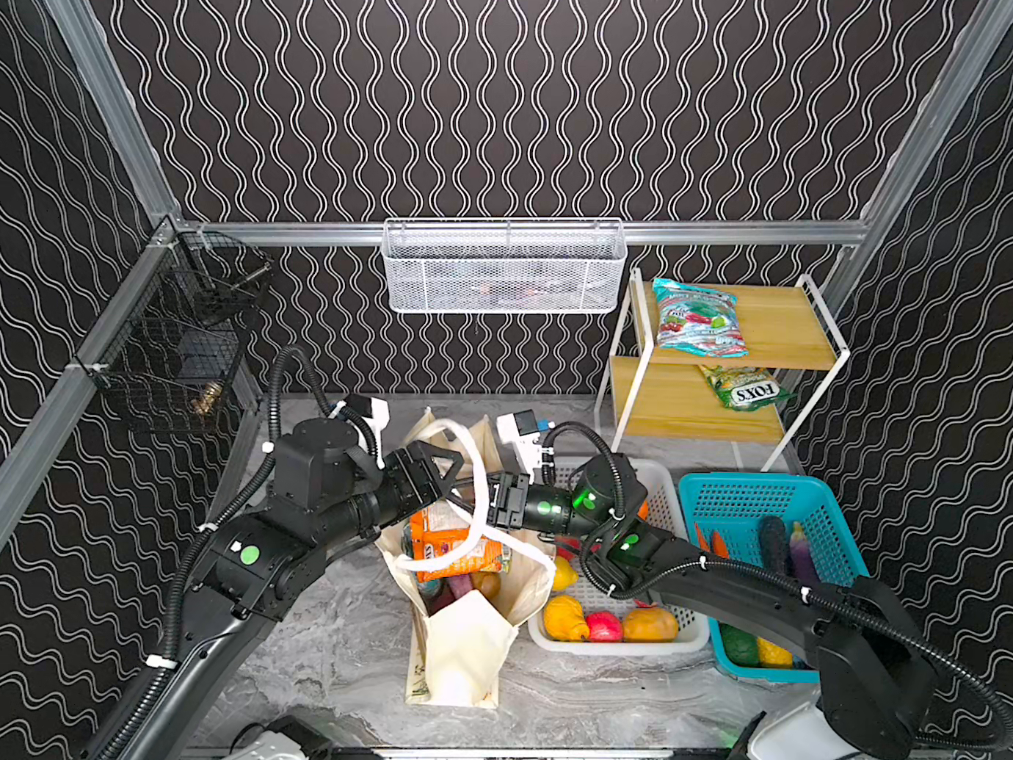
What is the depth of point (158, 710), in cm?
39.8
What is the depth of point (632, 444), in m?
1.15
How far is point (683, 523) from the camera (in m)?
0.91
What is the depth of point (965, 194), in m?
0.77
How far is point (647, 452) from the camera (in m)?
1.13
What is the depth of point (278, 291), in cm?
106.8
